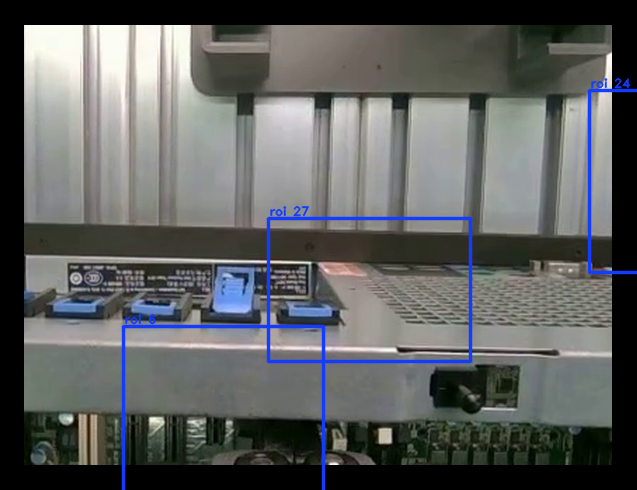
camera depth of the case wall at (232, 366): 121 mm
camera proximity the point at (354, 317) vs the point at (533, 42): the point at (354, 317)
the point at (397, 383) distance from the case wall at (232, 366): 37 mm
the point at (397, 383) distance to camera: 125 mm
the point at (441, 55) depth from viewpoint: 284 mm
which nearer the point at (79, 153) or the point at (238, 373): the point at (238, 373)
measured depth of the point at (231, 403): 121 mm
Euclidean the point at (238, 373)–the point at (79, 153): 201 mm
